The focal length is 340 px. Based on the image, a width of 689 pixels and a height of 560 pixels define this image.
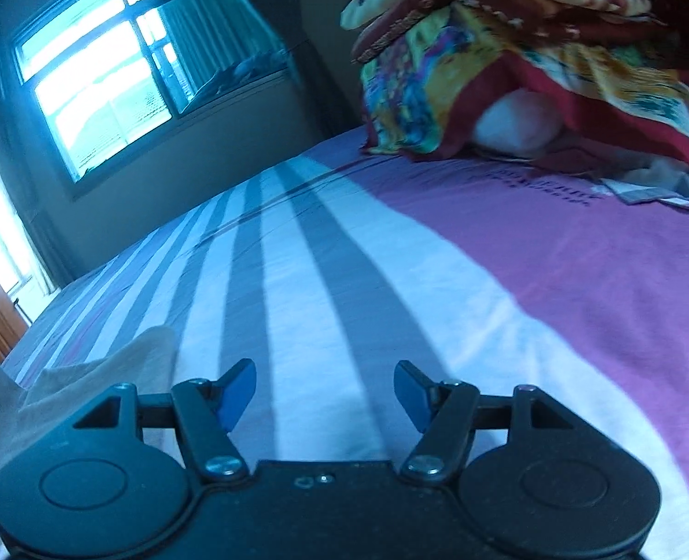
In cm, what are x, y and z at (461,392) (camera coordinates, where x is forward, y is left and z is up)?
(8.8, -3.3, -3.1)

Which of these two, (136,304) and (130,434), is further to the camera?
(136,304)

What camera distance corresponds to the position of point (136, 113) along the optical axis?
176.7cm

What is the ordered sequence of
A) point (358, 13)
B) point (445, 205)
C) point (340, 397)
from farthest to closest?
point (358, 13) > point (445, 205) > point (340, 397)

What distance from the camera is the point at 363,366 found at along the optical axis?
0.663 ft

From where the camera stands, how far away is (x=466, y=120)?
0.421 metres

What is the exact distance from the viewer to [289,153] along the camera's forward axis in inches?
75.41

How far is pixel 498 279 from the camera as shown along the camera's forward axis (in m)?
0.223

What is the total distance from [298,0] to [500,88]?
1916 millimetres

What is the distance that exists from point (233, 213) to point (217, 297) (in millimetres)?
430

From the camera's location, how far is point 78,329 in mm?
552

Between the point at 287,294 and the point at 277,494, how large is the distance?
0.880 feet

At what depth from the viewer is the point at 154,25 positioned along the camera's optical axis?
161.4 cm

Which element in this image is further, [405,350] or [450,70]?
[450,70]

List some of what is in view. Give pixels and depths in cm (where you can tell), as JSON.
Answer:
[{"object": "bed", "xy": [381, 268], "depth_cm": 29.2}, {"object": "window", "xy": [100, 93]}, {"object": "colourful blanket", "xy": [495, 66], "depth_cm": 33.4}, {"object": "dark curtain", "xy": [302, 66], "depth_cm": 169.0}, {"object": "white pillow", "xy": [514, 120], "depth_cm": 34.8}, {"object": "grey wall", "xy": [187, 167], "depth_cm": 178.0}]

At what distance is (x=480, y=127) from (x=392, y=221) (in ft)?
0.641

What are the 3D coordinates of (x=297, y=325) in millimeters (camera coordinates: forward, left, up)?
(264, 37, -36)

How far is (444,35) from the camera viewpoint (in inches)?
15.83
